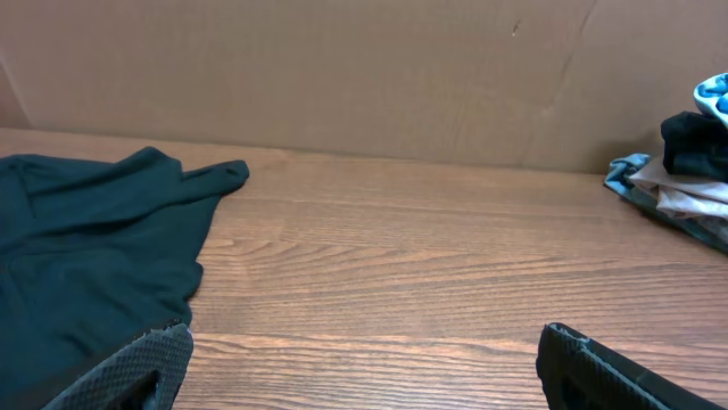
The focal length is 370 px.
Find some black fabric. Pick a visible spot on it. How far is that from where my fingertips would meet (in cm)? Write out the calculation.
Where the fingertips would meet: pixel (361, 336), depth ~ 9.5 cm
Black fabric: pixel (694, 131), depth ~ 46.8 cm
Ahead = object depth - fingertip depth = 46.8 - 9.5 = 37.3 cm
Right of the fingertips ~ 42.2 cm
Down from the fingertips ~ -12.9 cm
Total distance = sqrt(ahead**2 + right**2 + down**2) = sqrt(37.3**2 + 42.2**2 + (-12.9)**2) = 57.8 cm
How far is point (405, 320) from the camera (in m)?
0.323
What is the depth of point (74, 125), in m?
0.574
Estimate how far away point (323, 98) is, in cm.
56.6
